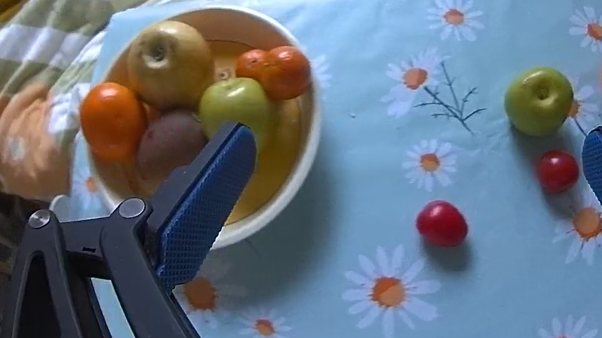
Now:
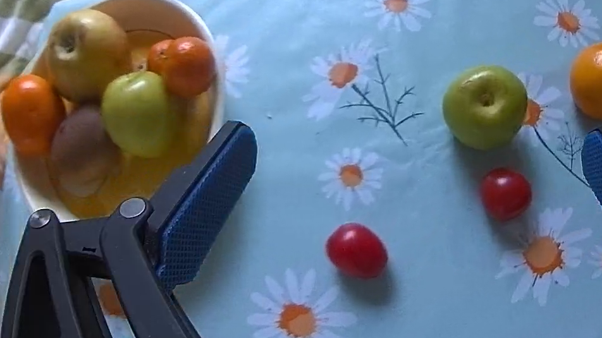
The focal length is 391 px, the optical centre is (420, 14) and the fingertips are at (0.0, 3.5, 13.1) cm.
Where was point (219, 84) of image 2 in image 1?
[315, 88]
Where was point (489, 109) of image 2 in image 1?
[545, 102]
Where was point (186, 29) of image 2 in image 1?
[271, 40]
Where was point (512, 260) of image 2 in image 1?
[564, 227]
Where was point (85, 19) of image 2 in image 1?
[170, 30]
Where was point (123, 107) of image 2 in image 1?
[224, 111]
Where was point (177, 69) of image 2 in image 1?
[279, 75]
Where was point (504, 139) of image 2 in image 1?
[555, 128]
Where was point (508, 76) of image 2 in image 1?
[558, 75]
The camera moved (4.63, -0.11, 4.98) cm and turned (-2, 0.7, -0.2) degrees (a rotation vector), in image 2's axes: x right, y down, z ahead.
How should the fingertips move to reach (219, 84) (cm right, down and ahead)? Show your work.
Match in image 1: (315, 88)
Lens distortion: too large to triangulate
Depth by eye: about 21.3 cm
Right of the camera: about -12.3 cm
Down from the camera: about 4.3 cm
From the fingertips = (right, down, depth) - fingertips = (-12.3, 4.3, 21.3) - (0.0, 3.5, 13.1) = (-12.3, 0.8, 8.2) cm
If I closed now, would that point be between the fingertips? no
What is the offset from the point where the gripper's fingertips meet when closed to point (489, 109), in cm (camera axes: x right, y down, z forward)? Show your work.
Match in image 1: (545, 102)
Lens distortion: too large to triangulate
Depth by eye: about 21.7 cm
Right of the camera = (x - centre x) * depth / focal length = (489 - 420) * 21.7 / 391 = 3.8 cm
Down from the camera = (y - centre y) * depth / focal length = (109 - 14) * 21.7 / 391 = 5.3 cm
From the fingertips = (right, down, depth) - fingertips = (3.8, 5.3, 21.7) - (0.0, 3.5, 13.1) = (3.8, 1.8, 8.6) cm
If I closed now, would that point be between the fingertips? no
